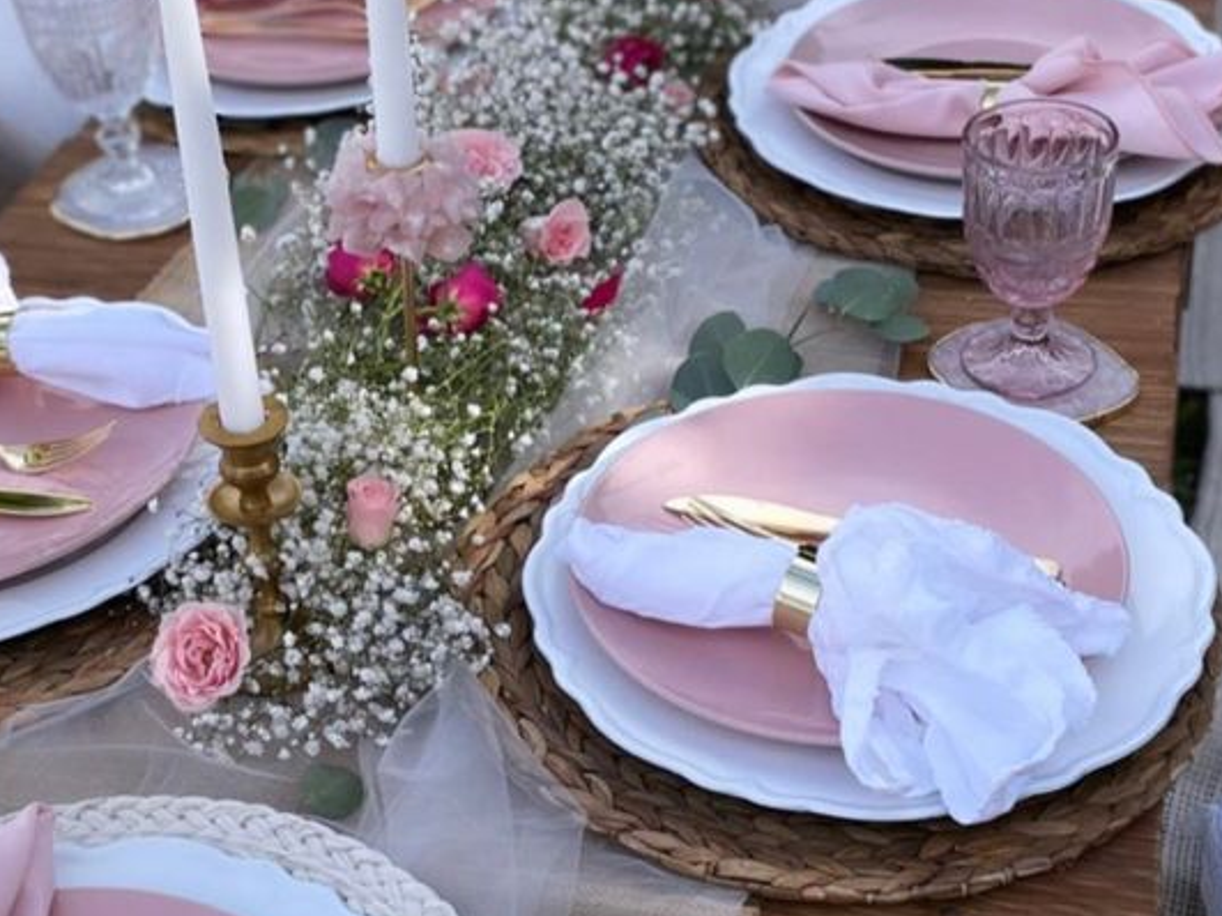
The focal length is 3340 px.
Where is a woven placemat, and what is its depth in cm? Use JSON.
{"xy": [772, 831], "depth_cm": 157.8}
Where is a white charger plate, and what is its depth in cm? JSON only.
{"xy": [822, 769], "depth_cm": 157.7}
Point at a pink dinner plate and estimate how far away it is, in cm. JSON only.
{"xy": [831, 482], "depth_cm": 174.2}
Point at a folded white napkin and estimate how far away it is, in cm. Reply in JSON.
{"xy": [894, 638], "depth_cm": 157.1}
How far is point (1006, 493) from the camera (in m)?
1.719
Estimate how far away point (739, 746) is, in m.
1.589
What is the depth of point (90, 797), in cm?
164.9
